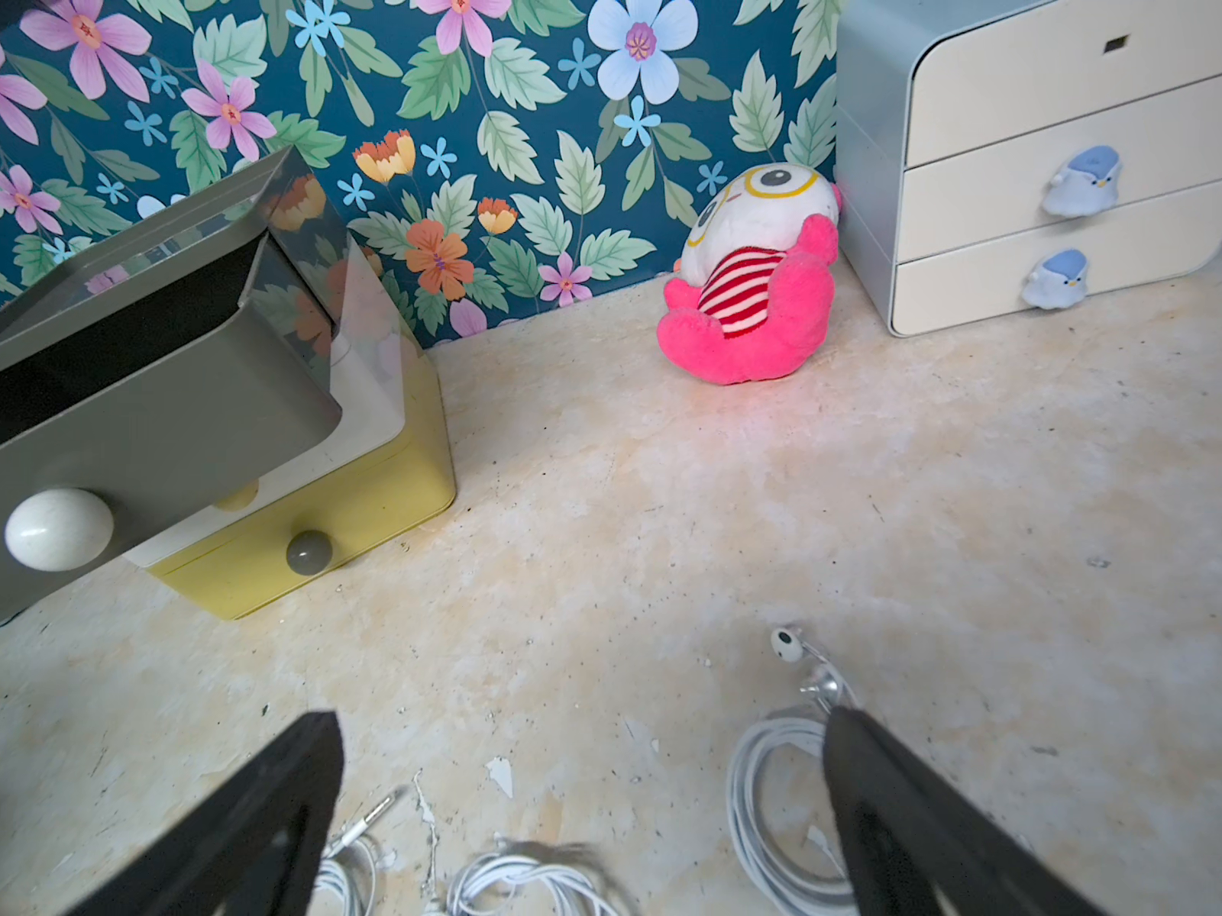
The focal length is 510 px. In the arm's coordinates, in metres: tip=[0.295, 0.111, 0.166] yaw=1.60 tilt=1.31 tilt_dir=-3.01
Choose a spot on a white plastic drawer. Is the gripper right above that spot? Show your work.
White plastic drawer: pixel (1152, 240)
Going straight down, the gripper lands at: (718, 899)
Gap right in the image ≈ 0.308 m
Gap up in the image ≈ 0.262 m
Image right, in the arm's axes = (cos(yaw), sin(yaw)) = (cos(1.60), sin(1.60)) = (-0.029, 1.000)
Image up, in the arm's axes = (-sin(yaw), cos(yaw)) = (-1.000, -0.029)
Move = gap right · image right + gap up · image up = 0.308 · (-0.029, 1.000) + 0.262 · (-1.000, -0.029) = (-0.271, 0.300) m
Goal = tip + move = (0.295, 0.111) + (-0.271, 0.300) = (0.024, 0.411) m
Length of the move = √((-0.271)² + 0.300²) = 0.404 m
Lined up (within 0.02 m)? 0.404 ≥ 0.02, so no
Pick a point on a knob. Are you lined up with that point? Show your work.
Knob: pixel (58, 526)
Going straight down, the gripper lands at: (718, 899)
Gap right in the image ≈ -0.193 m
Gap up in the image ≈ 0.082 m
Image right, in the arm's axes = (cos(yaw), sin(yaw)) = (cos(1.60), sin(1.60)) = (-0.029, 1.000)
Image up, in the arm's axes = (-sin(yaw), cos(yaw)) = (-1.000, -0.029)
Move = gap right · image right + gap up · image up = -0.193 · (-0.029, 1.000) + 0.082 · (-1.000, -0.029) = (-0.076, -0.195) m
Goal = tip + move = (0.295, 0.111) + (-0.076, -0.195) = (0.219, -0.084) m
Length of the move = √((-0.076)² + (-0.195)²) = 0.209 m
Lined up (within 0.02 m)? 0.209 ≥ 0.02, so no
